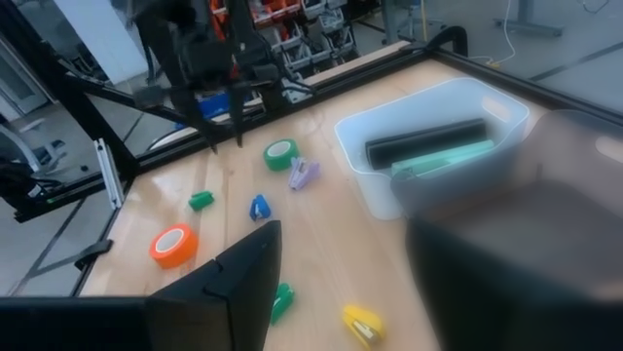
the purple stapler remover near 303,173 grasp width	4.3 cm
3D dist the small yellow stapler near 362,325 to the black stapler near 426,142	23.4 cm
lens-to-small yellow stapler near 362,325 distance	27.2 cm
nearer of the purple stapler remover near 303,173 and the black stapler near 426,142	the black stapler
